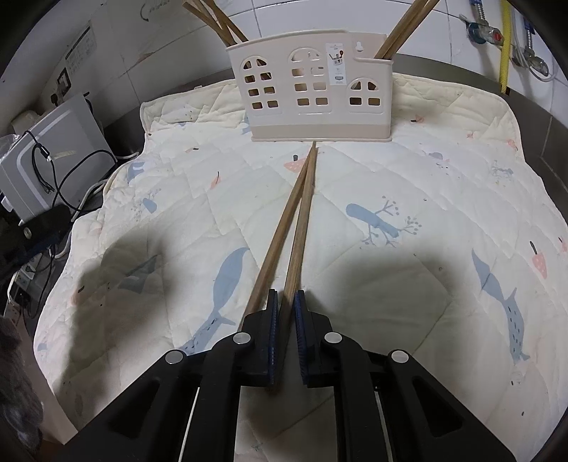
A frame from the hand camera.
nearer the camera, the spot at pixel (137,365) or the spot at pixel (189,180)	the spot at pixel (137,365)
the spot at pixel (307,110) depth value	228 millimeters
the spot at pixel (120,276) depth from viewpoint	171 millimeters
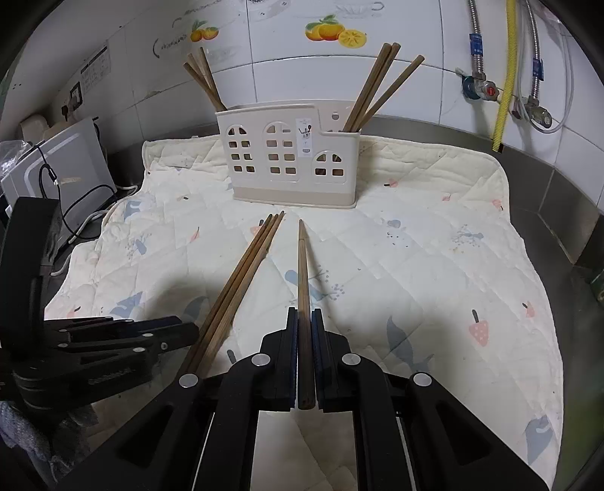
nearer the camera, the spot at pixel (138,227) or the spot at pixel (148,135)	the spot at pixel (138,227)
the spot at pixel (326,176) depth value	290 millimeters
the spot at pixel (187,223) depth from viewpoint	320 millimeters
